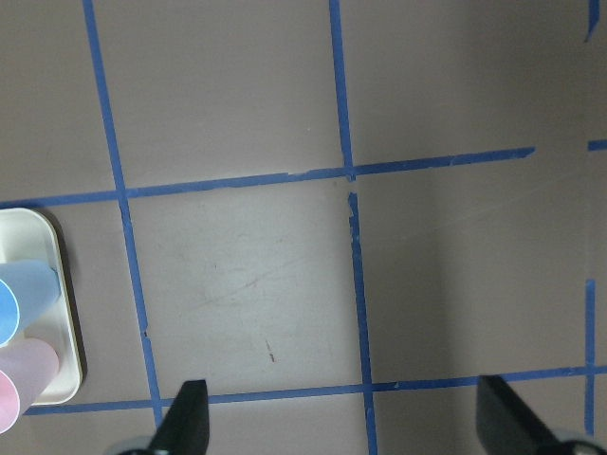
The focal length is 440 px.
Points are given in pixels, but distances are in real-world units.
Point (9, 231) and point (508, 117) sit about 20.8 inches from each other.
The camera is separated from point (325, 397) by 19.4 inches.
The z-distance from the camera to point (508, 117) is 17.1 inches.
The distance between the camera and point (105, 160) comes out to 18.0 inches.
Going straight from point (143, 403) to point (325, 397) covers 8.2 inches.
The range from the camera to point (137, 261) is 18.6 inches.
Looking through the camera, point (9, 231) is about 18.4 inches away.
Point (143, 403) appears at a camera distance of 19.8 inches.
